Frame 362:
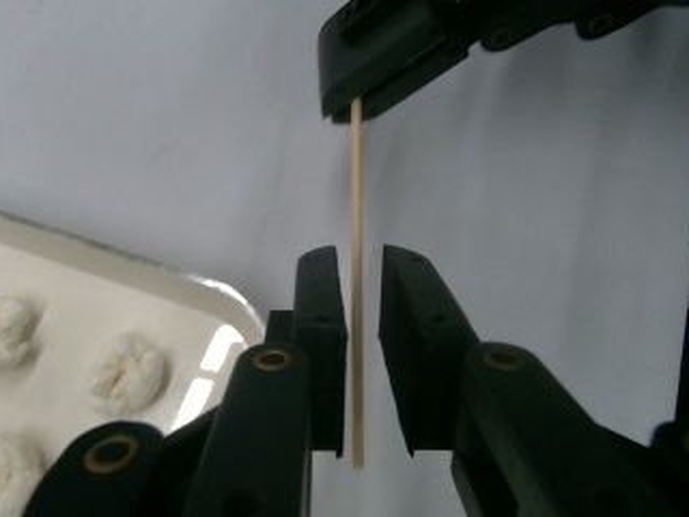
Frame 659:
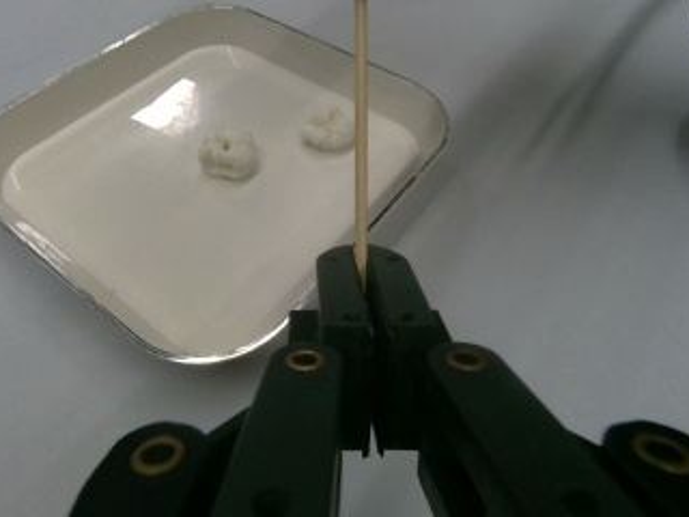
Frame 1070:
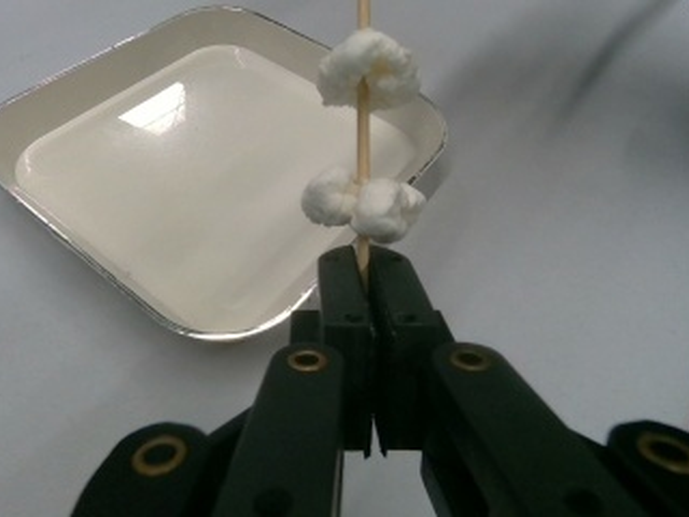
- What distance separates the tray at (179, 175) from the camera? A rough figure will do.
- 190 mm.
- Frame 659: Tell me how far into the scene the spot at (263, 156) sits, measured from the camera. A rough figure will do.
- 193 mm.
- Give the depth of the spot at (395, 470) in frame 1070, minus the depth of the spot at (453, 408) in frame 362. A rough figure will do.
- 67 mm.
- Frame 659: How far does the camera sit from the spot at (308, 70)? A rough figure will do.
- 221 mm.
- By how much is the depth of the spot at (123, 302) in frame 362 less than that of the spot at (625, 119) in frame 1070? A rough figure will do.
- 102 mm.
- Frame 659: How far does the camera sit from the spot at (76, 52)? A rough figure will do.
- 231 mm.
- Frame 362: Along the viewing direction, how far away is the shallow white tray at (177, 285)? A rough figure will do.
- 144 mm.
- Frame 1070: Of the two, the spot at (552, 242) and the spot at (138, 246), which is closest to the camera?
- The spot at (138, 246).
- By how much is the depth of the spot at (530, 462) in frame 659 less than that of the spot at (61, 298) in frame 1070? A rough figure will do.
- 105 mm.
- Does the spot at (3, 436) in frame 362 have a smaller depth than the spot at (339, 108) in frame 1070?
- Yes.
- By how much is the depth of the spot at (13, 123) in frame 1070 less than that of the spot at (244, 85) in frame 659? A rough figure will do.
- 39 mm.
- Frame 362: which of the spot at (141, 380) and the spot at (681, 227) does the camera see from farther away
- The spot at (681, 227).
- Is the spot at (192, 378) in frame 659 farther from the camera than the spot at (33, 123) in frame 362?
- No.
